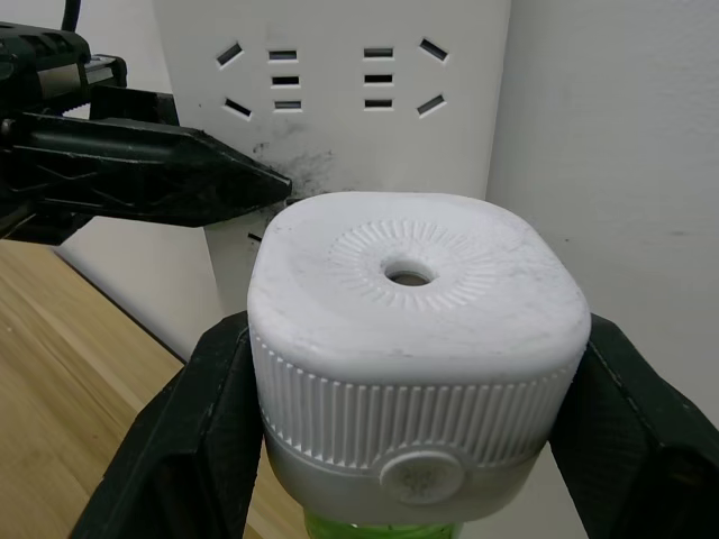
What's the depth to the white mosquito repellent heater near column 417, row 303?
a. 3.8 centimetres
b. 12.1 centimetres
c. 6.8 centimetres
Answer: c
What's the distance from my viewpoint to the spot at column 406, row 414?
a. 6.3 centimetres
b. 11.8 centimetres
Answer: a
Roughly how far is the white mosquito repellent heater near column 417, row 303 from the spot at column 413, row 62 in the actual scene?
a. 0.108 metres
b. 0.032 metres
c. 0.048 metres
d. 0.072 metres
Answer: d
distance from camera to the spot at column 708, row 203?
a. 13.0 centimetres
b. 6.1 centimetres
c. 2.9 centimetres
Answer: a
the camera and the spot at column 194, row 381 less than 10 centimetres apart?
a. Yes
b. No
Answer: a
